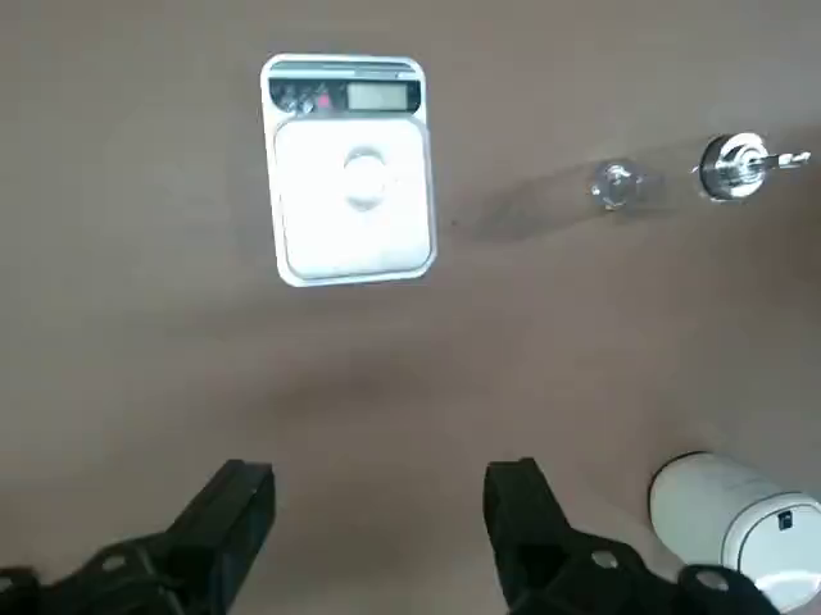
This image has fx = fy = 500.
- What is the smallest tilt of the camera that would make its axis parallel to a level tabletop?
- about 74 degrees
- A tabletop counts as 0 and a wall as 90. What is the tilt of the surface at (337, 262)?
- about 2 degrees
